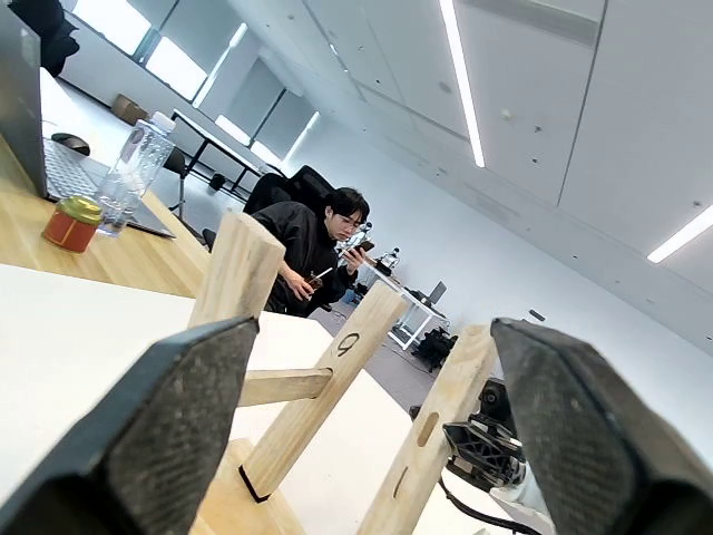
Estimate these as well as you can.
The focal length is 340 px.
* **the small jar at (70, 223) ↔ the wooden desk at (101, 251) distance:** 2.7 inches
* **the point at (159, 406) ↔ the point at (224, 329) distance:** 1.1 inches
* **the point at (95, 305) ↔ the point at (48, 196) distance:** 11.3 inches
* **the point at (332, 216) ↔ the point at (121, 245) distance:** 37.4 inches
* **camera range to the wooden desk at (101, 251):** 20.4 inches
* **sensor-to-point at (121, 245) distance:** 22.3 inches
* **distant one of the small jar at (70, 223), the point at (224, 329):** the small jar at (70, 223)
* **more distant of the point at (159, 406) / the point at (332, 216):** the point at (332, 216)
